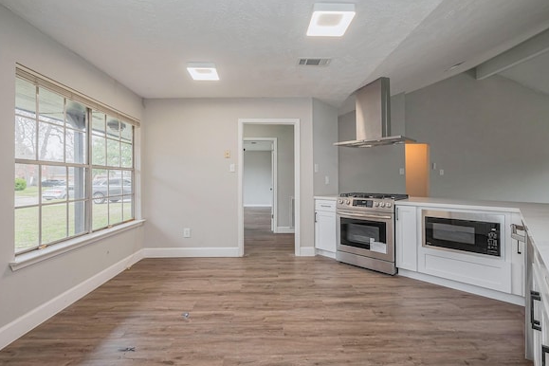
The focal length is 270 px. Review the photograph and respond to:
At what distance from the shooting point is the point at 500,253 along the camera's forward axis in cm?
253

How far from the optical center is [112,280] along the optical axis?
2980 millimetres

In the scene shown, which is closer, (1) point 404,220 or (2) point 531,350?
(2) point 531,350

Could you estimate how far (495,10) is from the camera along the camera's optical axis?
7.11 feet

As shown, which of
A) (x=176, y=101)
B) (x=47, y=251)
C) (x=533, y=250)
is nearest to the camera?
(x=533, y=250)

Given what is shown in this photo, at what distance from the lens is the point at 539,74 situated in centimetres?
475

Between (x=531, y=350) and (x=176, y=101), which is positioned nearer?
(x=531, y=350)

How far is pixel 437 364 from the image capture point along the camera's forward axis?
66.5 inches

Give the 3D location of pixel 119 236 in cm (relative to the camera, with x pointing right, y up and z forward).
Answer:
(-187, -65, 324)

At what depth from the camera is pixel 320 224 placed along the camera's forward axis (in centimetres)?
393

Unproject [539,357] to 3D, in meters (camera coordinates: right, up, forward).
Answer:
(1.28, -0.84, 1.35)

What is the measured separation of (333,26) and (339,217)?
2364 millimetres

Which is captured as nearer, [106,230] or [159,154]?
[106,230]

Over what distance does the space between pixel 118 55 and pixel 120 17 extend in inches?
27.8

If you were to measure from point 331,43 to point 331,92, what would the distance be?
56.5 inches

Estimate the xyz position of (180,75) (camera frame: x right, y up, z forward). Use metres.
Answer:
(-1.05, 1.20, 2.96)

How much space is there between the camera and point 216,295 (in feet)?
8.58

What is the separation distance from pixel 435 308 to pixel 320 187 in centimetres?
212

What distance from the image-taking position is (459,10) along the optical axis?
2.05 m

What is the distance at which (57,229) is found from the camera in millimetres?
2359

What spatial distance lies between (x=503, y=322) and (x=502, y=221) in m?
0.86

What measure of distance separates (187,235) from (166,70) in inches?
87.6

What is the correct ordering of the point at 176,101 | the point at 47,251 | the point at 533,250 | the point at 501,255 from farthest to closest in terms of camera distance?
the point at 176,101
the point at 501,255
the point at 47,251
the point at 533,250
